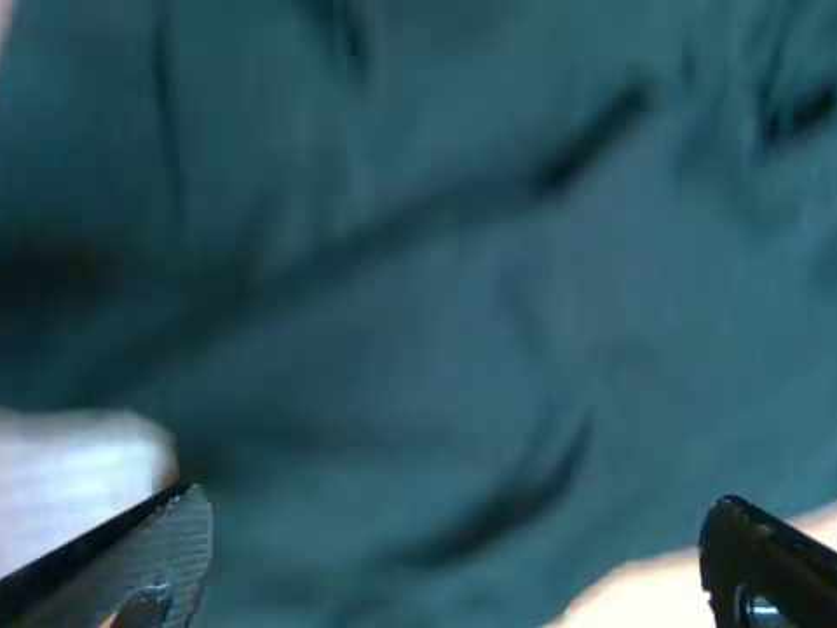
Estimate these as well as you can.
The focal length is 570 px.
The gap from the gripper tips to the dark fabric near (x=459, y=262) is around 15cm.
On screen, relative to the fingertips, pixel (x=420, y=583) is lower.
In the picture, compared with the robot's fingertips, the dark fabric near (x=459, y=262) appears higher.
